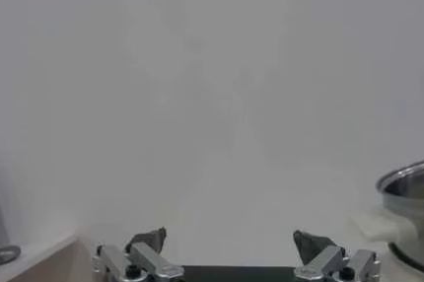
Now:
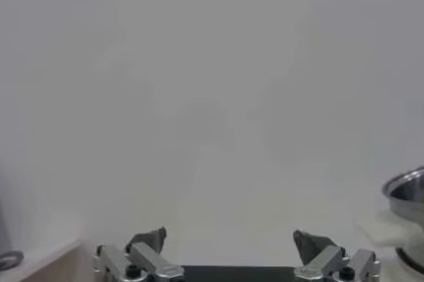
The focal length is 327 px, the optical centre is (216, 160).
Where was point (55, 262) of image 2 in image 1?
[52, 257]
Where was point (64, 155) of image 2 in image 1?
[61, 150]
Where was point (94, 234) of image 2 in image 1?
[91, 230]
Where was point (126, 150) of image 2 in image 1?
[123, 146]
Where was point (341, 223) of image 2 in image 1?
[337, 219]
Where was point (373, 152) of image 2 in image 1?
[369, 149]
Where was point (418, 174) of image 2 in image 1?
[411, 170]
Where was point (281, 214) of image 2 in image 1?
[277, 210]
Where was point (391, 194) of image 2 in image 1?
[385, 190]
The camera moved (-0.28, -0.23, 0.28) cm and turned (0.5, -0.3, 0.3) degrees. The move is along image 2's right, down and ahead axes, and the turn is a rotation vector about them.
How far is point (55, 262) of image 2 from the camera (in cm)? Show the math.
Same point in image 1: (52, 257)
Lens distortion: small
Without the rotation = (52, 257) rotated by (-0.5, 0.3, -0.3) degrees = (54, 261)
Disparity in x = 54 − 55 = -1 px, too small to triangulate
Depth ≈ 80.3 cm
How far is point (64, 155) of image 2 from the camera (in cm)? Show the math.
Same point in image 1: (61, 150)
Lens distortion: small
Without the rotation = (61, 150) rotated by (-0.5, 0.3, -0.3) degrees = (63, 154)
Disparity in x = 63 − 64 = -1 px, too small to triangulate
Depth ≈ 78.3 cm
